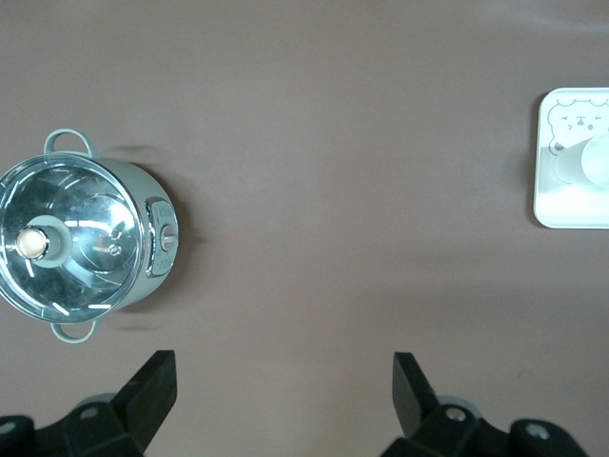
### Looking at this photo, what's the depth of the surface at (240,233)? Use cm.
63.5 cm from the camera.

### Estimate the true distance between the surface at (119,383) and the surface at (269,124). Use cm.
I'd say 53.9 cm.

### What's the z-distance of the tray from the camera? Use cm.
The camera is 59.0 cm from the tray.

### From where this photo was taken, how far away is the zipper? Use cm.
I don't see any zipper in this image.

